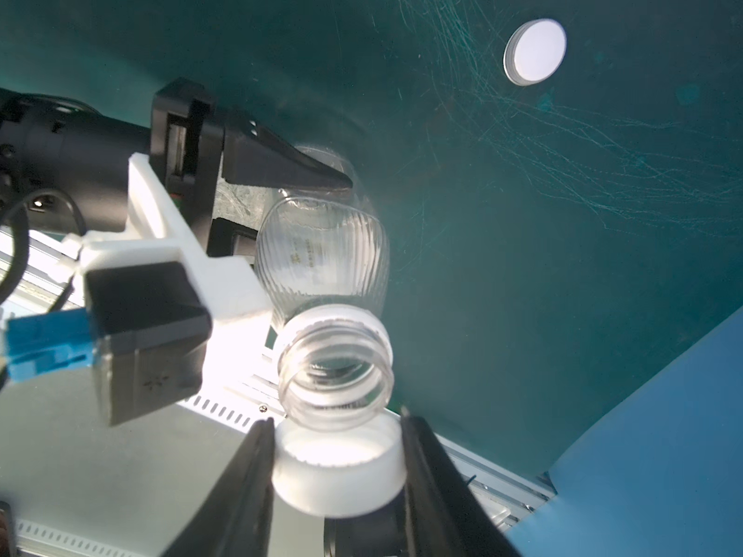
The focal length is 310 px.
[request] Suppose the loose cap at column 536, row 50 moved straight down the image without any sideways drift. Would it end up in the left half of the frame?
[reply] no
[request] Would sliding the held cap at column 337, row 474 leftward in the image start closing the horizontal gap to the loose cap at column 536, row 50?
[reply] no
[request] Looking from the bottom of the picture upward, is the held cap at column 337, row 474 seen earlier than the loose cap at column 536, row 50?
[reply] yes
